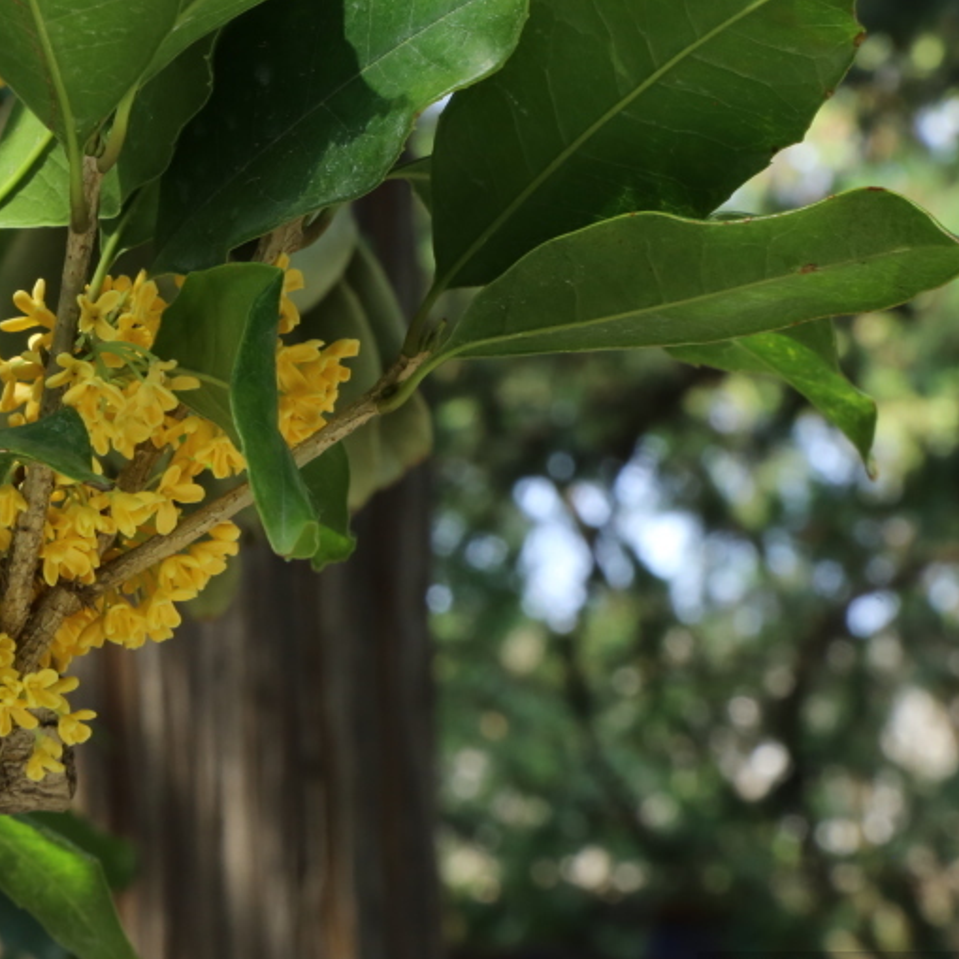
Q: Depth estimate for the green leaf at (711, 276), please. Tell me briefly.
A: 13.8 inches or so.
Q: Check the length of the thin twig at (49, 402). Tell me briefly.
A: It measures roughly 2.7 inches.
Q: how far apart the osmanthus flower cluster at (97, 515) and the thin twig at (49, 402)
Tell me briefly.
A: roughly 1.1 inches
